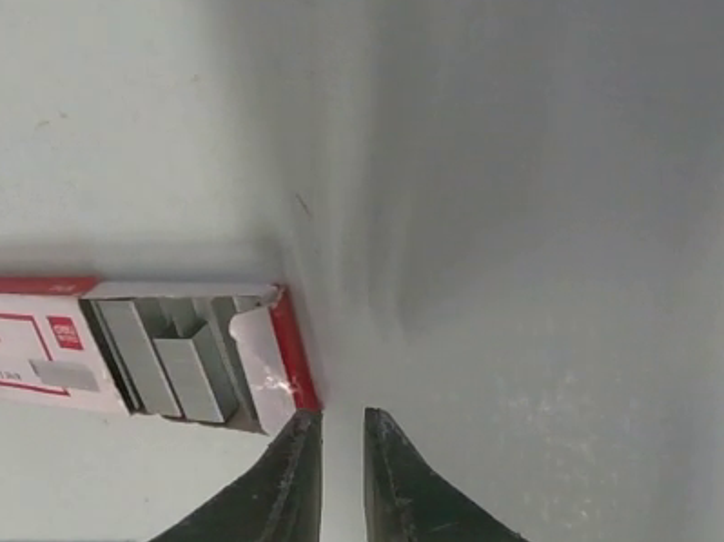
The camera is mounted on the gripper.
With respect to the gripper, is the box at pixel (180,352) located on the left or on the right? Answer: Left.
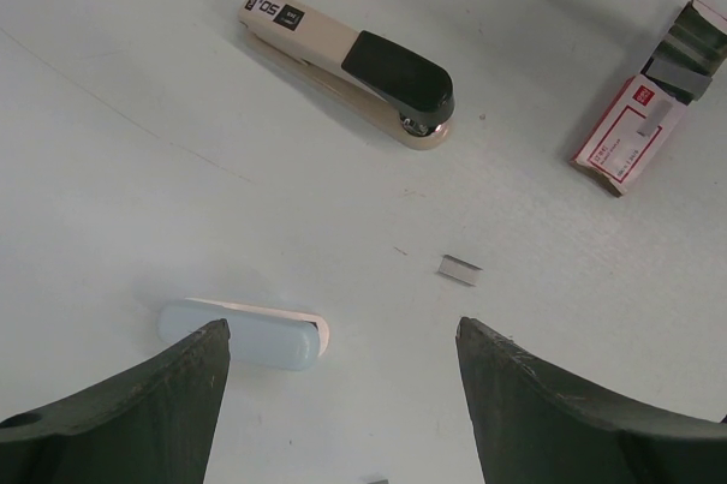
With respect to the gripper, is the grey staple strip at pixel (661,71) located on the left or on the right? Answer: Right.
